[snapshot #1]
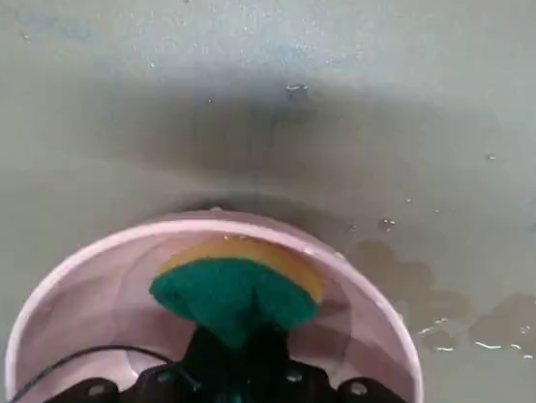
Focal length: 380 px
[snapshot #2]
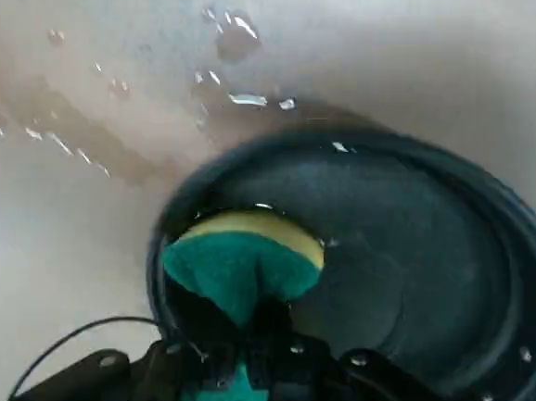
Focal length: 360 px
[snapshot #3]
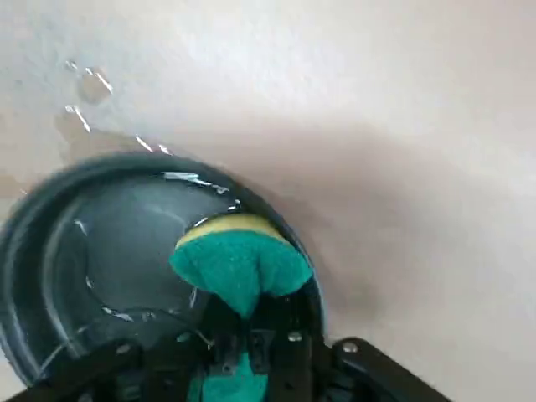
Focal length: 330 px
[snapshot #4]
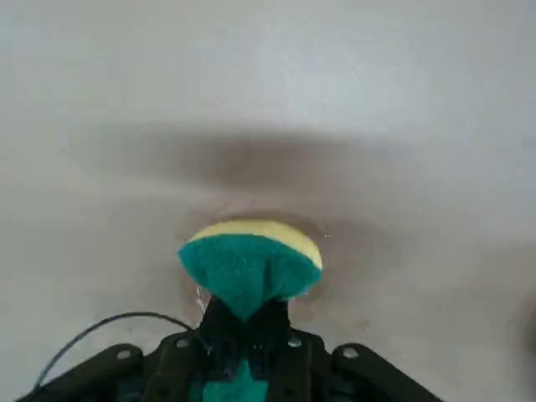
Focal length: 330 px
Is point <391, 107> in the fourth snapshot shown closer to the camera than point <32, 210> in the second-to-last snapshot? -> No
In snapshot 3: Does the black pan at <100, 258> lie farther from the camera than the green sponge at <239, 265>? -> Yes
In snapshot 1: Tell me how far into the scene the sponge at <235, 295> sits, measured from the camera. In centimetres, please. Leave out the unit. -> 13.2
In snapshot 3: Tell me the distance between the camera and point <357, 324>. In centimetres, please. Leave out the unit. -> 17.6
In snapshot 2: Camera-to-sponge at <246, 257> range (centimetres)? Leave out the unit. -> 13.4
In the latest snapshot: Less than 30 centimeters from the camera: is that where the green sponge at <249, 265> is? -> Yes
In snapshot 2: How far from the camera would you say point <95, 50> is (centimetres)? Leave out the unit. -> 15.0
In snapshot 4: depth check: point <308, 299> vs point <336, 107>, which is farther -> point <308, 299>
